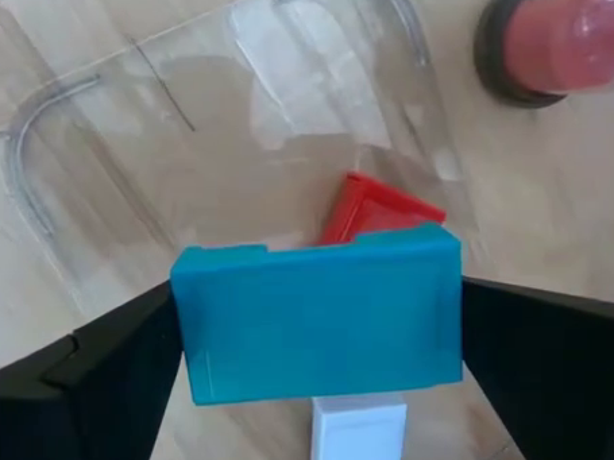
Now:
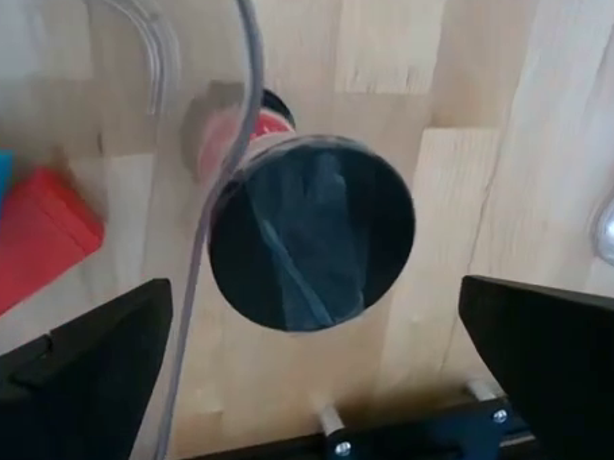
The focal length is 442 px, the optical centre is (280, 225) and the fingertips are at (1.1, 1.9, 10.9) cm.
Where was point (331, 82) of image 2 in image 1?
out of view
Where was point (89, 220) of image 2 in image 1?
[445, 215]
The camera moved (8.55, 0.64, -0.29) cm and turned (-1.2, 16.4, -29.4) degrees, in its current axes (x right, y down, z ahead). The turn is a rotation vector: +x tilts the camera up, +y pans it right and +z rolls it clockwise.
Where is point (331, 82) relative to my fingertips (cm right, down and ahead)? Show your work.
In image 1: out of view, so can't triangulate
Depth by eye ~ 18.4 cm
Right of the camera = (x - centre x) * depth / focal length = (331 - 280) * 18.4 / 442 = 2.1 cm
Down from the camera = (y - centre y) * depth / focal length = (82 - 225) * 18.4 / 442 = -6.0 cm
From the fingertips = (right, down, depth) - fingertips = (2.1, -6.0, 18.4) - (1.1, 1.9, 10.9) = (1.0, -7.9, 7.5) cm
Between the fingers? no
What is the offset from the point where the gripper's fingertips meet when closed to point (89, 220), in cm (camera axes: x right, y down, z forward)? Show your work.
In image 1: (445, 215)
Lens distortion: small
With the camera's turn undone = (445, 215) rotated by (1.2, -16.4, 29.4) degrees = (304, 254)
Shift in x = 304 - 89 = 215 px
Pixels from centre = 304 - 280 = 24 px
Depth = (focal length * move right - pixels from centre * move ahead) / shift = (442 * 8.55 - 24 * (-0.29)) / 215 = (3779.1 - (-6.96)) / 215 = 3786.06 / 215 = 17.6 cm
Right of the camera = (x - centre x) * depth / focal length = (89 - 280) * 17.6 / 442 = -7.6 cm
Down from the camera = (y - centre y) * depth / focal length = (220 - 225) * 17.6 / 442 = -0.2 cm
From the fingertips = (right, down, depth) - fingertips = (-7.6, -0.2, 17.6) - (1.1, 1.9, 10.9) = (-8.7, -2.1, 6.7) cm
Between the fingers? no
